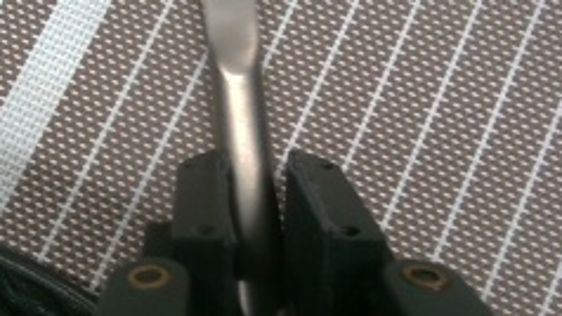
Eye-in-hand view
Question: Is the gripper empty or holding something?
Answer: Holding something

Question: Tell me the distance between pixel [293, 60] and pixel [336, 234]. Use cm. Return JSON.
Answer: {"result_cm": 5.3}

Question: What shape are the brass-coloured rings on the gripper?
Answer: Round

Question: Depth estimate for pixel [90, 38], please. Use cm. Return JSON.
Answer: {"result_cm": 11.0}

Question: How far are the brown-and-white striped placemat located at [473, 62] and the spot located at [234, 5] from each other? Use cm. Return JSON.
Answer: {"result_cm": 5.5}

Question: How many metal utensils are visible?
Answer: There is one metal utensil.

